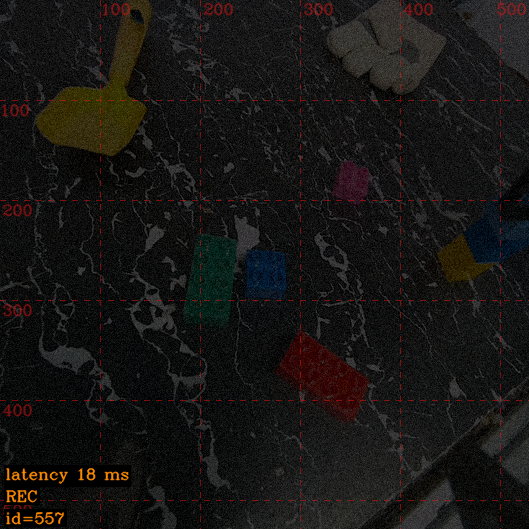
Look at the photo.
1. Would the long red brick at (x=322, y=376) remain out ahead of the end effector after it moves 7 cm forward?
yes
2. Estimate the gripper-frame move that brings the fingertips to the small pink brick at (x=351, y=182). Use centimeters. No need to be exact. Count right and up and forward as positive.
(6, 2, 27)
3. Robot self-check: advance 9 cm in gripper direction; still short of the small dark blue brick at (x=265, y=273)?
yes
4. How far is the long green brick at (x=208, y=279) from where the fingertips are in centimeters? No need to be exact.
16
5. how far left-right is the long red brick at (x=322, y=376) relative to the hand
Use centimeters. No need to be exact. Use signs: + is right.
2
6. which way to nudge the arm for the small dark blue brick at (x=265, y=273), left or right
left
